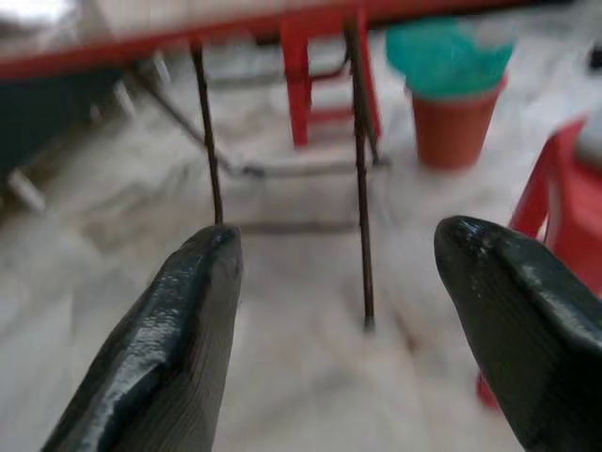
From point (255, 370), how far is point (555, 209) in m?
0.710

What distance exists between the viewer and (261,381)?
0.897 metres

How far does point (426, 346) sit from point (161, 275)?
36.42 inches

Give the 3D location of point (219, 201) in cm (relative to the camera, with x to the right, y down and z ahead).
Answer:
(-20.4, -5.0, 102.3)

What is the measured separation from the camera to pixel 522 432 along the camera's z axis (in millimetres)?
68

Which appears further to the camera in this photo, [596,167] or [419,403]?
[419,403]

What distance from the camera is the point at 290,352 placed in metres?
0.936

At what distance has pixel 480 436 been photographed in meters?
0.759

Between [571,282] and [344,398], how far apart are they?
863 millimetres

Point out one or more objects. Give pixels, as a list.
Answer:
- green liner [449,89]

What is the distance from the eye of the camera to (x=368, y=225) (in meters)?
0.932

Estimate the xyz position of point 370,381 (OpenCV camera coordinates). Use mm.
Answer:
(164, 360, 852)

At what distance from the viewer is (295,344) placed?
950 mm

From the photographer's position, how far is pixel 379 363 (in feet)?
2.886

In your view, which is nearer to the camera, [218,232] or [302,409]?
[218,232]

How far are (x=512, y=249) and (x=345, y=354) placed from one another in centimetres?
89.6

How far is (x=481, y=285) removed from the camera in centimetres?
7.6

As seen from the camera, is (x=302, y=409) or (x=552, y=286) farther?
(x=302, y=409)
